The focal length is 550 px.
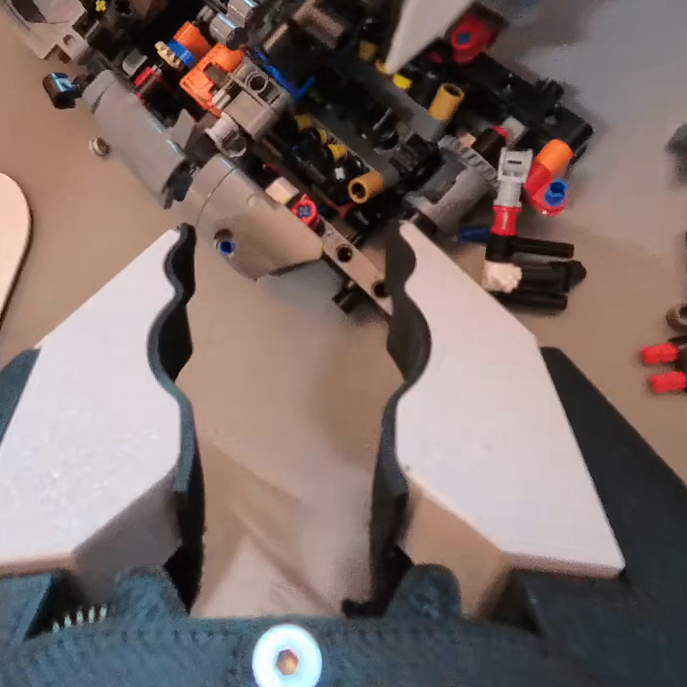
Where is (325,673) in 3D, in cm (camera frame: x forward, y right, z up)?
(5.2, -0.2, -2.9)

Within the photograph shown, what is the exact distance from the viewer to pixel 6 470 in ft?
0.227

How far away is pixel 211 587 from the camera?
0.192 metres

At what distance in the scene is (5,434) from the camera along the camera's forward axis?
0.073 m

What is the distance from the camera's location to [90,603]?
0.066 m

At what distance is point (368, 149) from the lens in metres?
0.165

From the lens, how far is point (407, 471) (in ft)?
0.243

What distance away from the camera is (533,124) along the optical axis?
16.0cm

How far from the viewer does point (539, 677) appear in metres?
0.054

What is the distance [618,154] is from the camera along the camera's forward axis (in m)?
0.177
